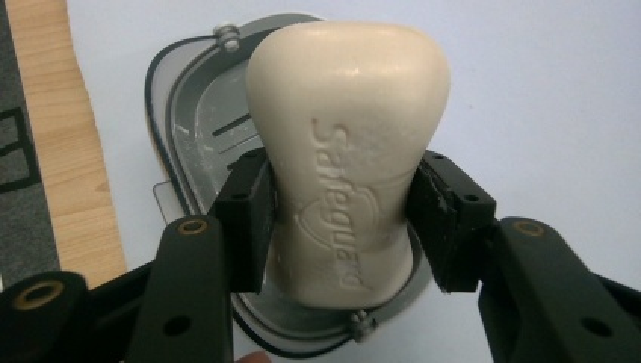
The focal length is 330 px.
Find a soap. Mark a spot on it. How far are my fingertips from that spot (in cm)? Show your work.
Where the fingertips would meet: at (335, 167), depth ≈ 10.8 cm
Soap: at (348, 79), depth ≈ 7.7 cm
Ahead = object depth - fingertip depth = 7.7 - 10.8 = -3.1 cm
Right of the fingertips ≈ 0.2 cm
Down from the fingertips ≈ -1.9 cm
Distance = √(ahead² + right² + down²) = √((-3.1)² + 0.2² + (-1.9)²) = 3.6 cm
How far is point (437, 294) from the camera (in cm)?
16.3
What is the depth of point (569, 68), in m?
0.186
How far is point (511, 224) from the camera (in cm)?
7.5
